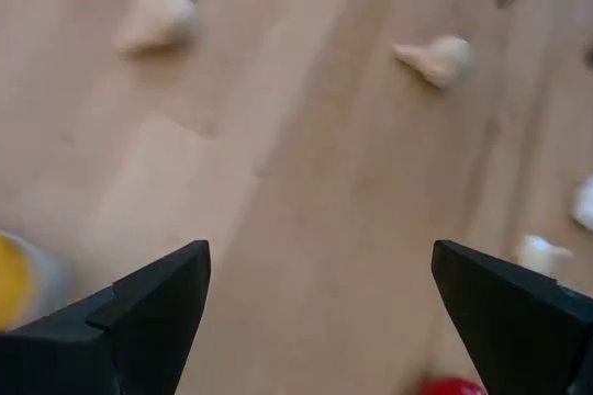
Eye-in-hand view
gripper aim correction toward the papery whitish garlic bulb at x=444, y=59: Right: 12.9 centimetres, then up: 6.6 centimetres
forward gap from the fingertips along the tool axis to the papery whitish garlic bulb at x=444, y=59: 25.0 centimetres
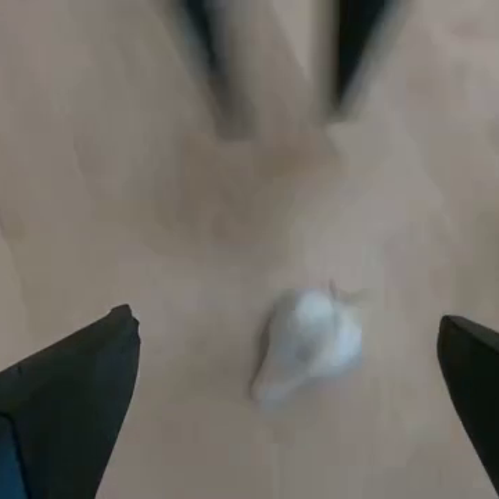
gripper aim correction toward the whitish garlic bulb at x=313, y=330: Right: 1.6 centimetres, then down: 4.8 centimetres
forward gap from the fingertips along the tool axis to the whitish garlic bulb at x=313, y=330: 8.1 centimetres
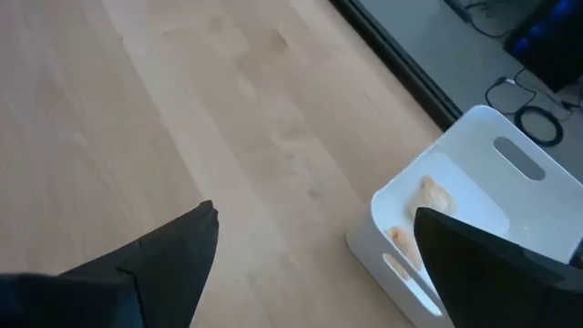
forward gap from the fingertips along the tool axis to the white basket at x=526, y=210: 18.0 centimetres
